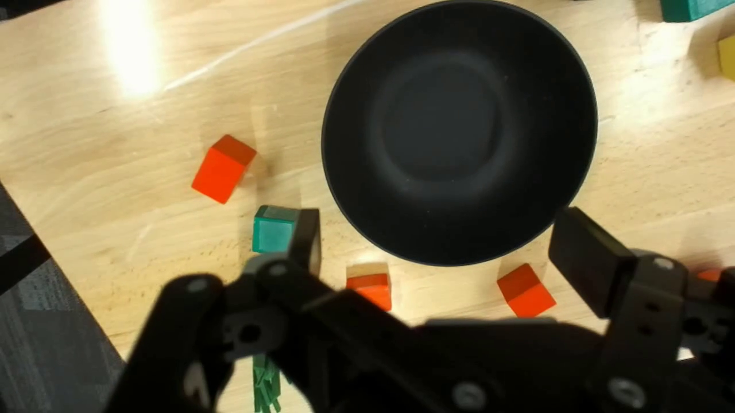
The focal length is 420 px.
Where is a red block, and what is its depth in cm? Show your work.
Pixel: (231, 155)
Opposite edges: (207, 195), (238, 141)
Apparent span = sqrt((238 - 207)^2 + (195 - 141)^2) = 62 px
True span ≈ 4.7 cm
Depth = focal length * true span / apparent span = 420 * 4.7 / 62 = 31.8 cm
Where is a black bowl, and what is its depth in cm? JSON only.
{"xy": [460, 129], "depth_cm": 31.8}
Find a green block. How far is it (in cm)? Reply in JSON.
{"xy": [274, 222], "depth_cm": 32.7}
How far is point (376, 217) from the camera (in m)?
0.30
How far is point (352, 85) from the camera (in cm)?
26.7
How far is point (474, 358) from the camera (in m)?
0.08
